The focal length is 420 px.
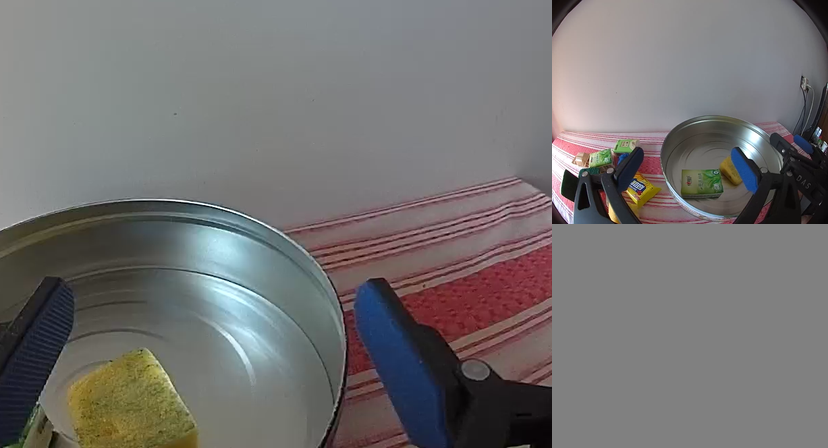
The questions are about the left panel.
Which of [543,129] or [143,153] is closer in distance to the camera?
[143,153]

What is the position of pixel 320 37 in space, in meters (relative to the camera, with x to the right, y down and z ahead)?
(0.039, -0.147, 0.308)

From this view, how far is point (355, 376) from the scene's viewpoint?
0.799 feet

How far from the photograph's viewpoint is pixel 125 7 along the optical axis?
262mm

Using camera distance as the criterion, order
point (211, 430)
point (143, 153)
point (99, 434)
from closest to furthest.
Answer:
point (99, 434), point (211, 430), point (143, 153)

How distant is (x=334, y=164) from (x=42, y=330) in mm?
311

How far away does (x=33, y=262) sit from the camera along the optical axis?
0.285 meters

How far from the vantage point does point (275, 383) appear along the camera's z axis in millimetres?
241

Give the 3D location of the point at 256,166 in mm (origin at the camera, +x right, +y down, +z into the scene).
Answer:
(-16, -48, 353)

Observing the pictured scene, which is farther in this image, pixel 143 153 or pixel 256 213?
pixel 256 213

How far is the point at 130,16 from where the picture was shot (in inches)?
10.48

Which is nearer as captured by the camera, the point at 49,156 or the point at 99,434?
the point at 99,434

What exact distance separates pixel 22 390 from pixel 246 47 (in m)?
0.287

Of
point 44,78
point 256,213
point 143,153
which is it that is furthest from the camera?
point 256,213

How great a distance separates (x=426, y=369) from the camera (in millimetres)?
79

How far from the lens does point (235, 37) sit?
29.3cm

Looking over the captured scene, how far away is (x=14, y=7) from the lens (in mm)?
237

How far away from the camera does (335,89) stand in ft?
1.097

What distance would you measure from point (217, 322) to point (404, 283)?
0.470ft

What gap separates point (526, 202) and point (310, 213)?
0.772ft

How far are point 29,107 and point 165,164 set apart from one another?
0.124m

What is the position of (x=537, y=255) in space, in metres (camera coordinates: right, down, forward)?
(0.233, 0.035, 0.317)

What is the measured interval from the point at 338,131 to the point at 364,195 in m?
0.071
